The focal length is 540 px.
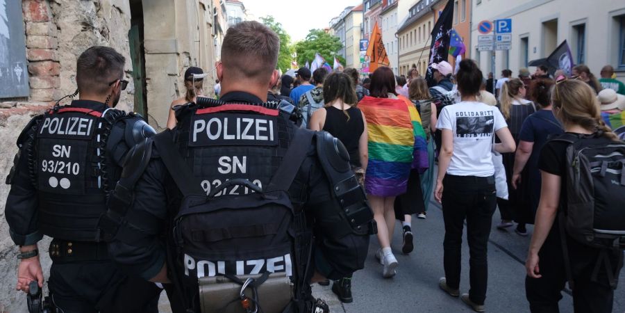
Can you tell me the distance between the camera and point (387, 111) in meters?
5.11

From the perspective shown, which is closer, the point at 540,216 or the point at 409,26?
the point at 540,216

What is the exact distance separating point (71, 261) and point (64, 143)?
23.3 inches

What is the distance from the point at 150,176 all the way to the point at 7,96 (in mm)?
2452

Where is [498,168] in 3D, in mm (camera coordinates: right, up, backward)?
(1938, -126, -5605)

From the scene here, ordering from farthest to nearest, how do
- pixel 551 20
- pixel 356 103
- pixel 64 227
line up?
pixel 551 20 → pixel 356 103 → pixel 64 227

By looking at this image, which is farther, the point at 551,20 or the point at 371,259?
the point at 551,20

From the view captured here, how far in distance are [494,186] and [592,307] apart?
4.79 feet

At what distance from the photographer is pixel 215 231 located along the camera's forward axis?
1.77 metres

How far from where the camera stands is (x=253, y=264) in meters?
1.82

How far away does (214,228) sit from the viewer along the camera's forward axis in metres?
1.77

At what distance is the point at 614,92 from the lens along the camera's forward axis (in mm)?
5832

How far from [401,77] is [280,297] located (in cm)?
942

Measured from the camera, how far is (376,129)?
203 inches

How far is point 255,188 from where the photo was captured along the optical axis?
177 cm

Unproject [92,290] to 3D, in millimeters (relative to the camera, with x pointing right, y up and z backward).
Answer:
(-1100, -669, -2699)

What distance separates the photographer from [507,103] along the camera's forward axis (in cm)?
659

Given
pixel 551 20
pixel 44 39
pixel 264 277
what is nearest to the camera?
pixel 264 277

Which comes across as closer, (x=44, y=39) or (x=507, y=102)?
(x=44, y=39)

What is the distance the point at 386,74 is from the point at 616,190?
8.77 feet

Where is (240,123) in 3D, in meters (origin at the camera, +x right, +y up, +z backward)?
(-0.25, 0.12, -1.88)

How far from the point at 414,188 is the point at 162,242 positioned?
4.16 m

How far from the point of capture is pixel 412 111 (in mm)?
5363
